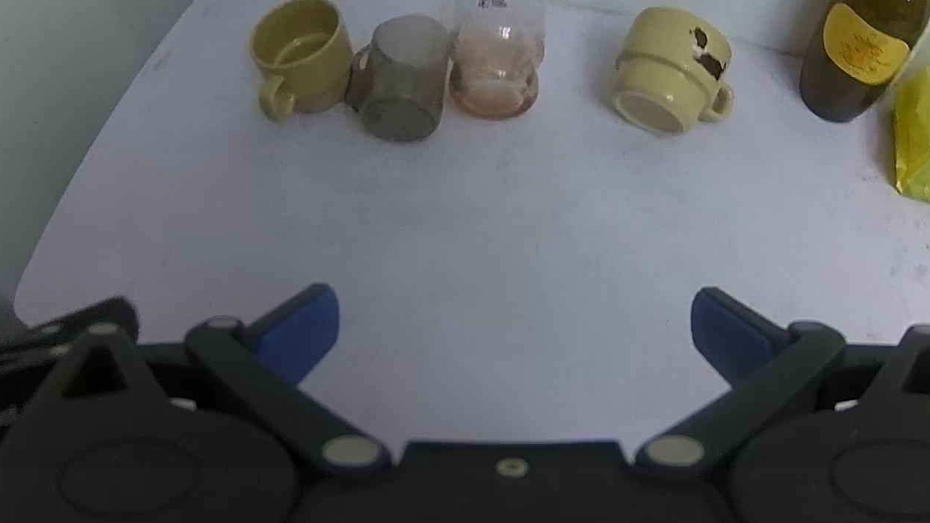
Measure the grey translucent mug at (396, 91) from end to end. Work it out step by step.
Physical span ≈ 10.4 cm
Edge pixels: (390, 142), (406, 15)
Apparent span = √((406 - 390)² + (142 - 15)²) = 128 px
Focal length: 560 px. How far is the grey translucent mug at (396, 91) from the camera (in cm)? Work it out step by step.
Distance from the camera = focal length × physical span / apparent span = 560 × 10.4 / 128 = 45.5 cm
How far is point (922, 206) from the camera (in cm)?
42.2
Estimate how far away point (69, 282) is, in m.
0.38
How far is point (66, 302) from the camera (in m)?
0.37
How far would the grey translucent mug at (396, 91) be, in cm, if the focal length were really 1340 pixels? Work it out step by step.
Distance from the camera = focal length × physical span / apparent span = 1340 × 10.4 / 128 = 108.9 cm
